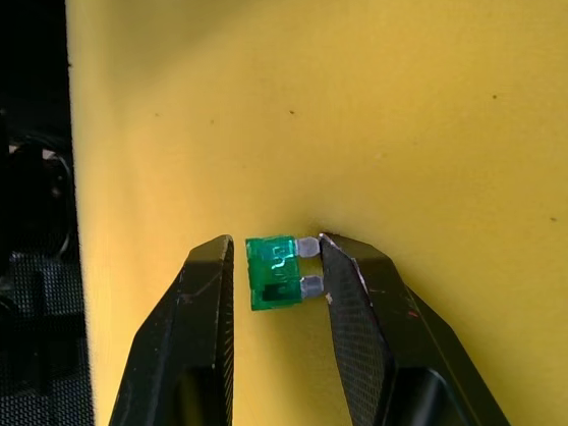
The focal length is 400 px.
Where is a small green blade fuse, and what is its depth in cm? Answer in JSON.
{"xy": [277, 282], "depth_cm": 9.6}
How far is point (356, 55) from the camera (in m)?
0.087
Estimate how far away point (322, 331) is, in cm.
9.1
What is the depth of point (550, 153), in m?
0.063
